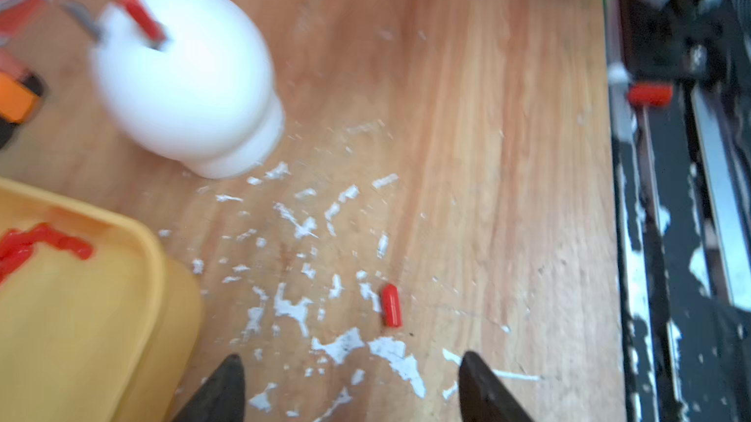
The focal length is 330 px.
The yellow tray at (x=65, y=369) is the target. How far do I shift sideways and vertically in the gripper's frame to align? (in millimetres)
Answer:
Shift 197 mm left and 124 mm down.
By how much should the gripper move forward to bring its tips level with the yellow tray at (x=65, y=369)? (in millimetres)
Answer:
Around 88 mm to go.
